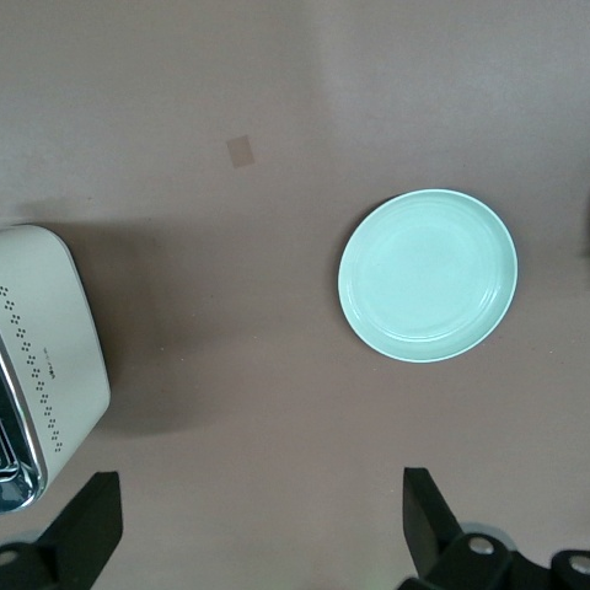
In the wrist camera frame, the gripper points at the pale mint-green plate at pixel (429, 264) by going up.
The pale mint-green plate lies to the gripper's right.
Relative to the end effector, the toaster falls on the left.
